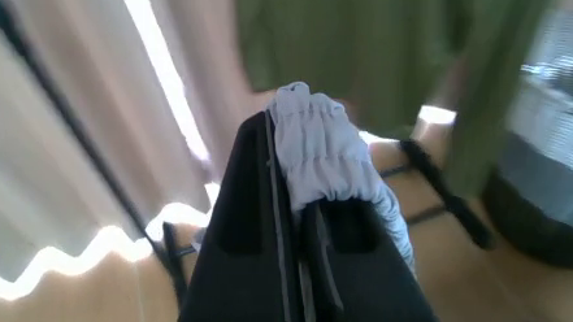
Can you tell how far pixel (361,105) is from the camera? 0.825 metres.
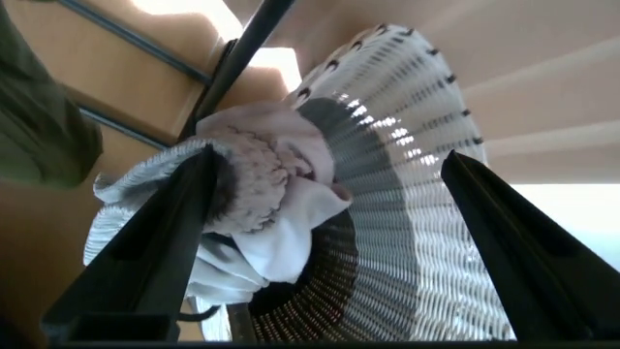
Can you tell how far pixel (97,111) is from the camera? 0.557 metres.
